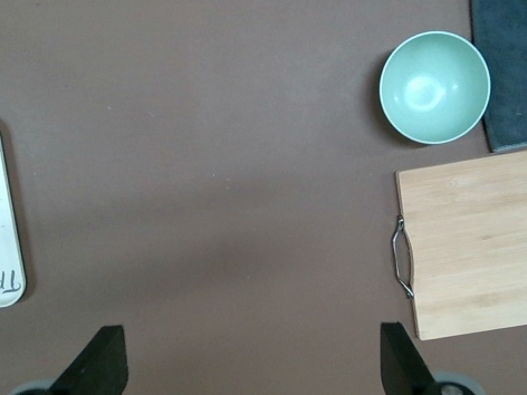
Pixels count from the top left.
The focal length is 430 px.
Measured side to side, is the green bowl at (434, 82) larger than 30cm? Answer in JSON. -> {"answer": false}
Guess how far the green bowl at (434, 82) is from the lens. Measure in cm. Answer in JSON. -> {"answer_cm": 55.6}
